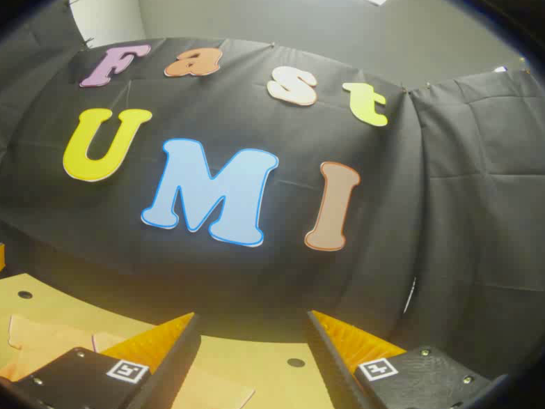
Length of the straight line joining the surface at (x=109, y=256) and the surface at (x=269, y=108)?
72.4 cm
How far into the scene is the surface at (x=190, y=182), counting from the camera?
58.3 cm
Tell me how far into the scene the surface at (x=372, y=171) sits, measured from the camera.
70.8 cm
